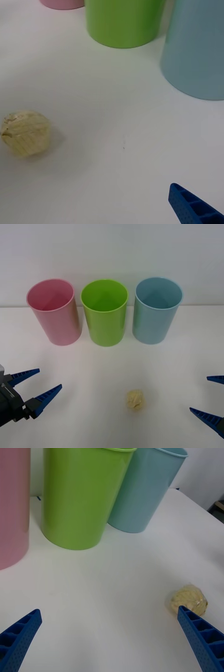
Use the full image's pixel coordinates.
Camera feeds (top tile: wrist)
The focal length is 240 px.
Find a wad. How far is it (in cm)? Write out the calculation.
Pixel: (24, 132)
Opposite edges: (0, 134), (51, 134)
Size in pixels = 51 - 0 = 51 px
True size: about 6.7 cm
Depth = focal length * true size / size in pixels = 240 * 6.7 / 51 = 31.5 cm
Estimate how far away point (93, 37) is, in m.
0.471
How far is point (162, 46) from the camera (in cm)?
45.0
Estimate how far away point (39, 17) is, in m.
0.530
